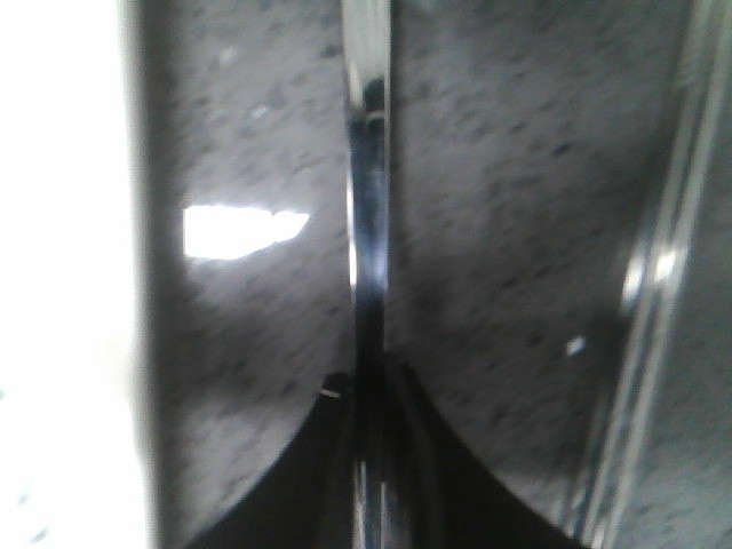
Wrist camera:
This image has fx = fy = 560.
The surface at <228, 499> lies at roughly 7.2 centimetres from the camera.
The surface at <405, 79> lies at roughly 10.7 centimetres from the camera.
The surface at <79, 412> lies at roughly 12.5 centimetres from the camera.
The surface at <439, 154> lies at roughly 11.1 centimetres from the camera.
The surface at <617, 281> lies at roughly 11.8 centimetres from the camera.
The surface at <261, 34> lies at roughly 10.4 centimetres from the camera.
